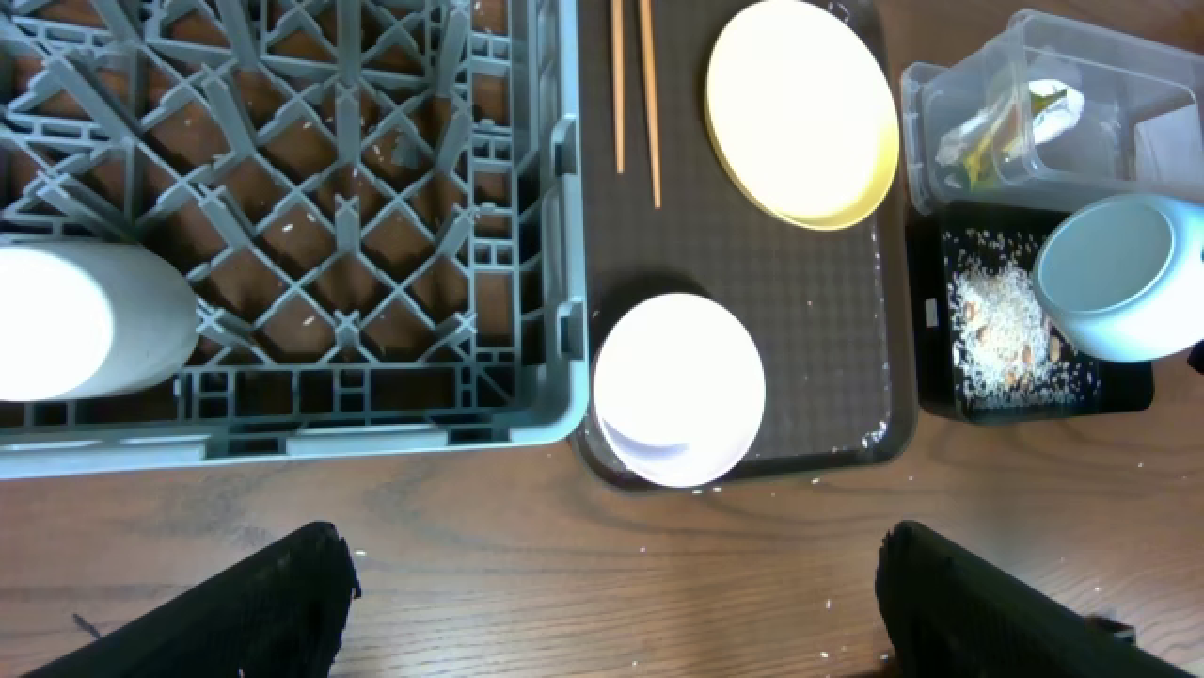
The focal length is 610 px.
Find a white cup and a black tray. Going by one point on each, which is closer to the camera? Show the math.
White cup: pixel (1118, 281), depth ≈ 39.1 cm
Black tray: pixel (813, 285), depth ≈ 48.3 cm
Compare the depths: 39.1 < 48.3
Answer: white cup
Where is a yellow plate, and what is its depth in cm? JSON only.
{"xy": [800, 100], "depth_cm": 49.0}
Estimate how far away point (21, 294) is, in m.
0.218
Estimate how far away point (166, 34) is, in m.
0.325
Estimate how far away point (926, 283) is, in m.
0.509
